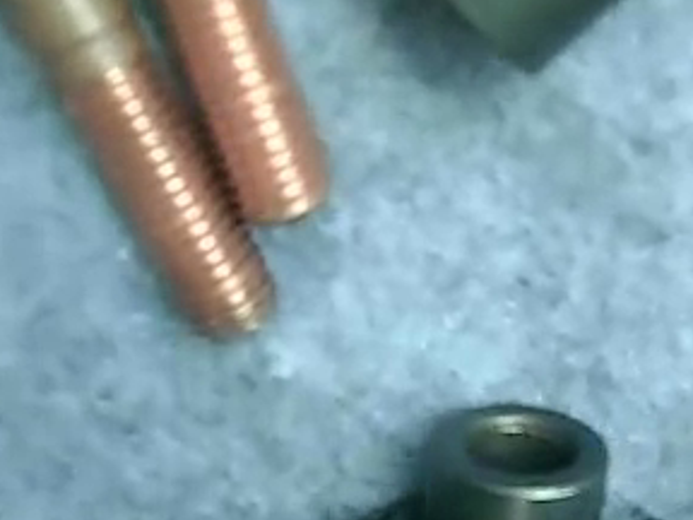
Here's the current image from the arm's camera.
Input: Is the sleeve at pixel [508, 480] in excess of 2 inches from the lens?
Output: yep
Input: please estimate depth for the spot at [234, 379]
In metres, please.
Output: 0.116 metres
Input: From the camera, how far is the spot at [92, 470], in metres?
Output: 0.123 metres
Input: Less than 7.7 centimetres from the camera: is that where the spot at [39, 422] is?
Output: nope
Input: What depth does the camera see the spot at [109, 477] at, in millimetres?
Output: 123 millimetres
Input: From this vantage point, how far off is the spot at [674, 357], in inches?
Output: 4.2 inches
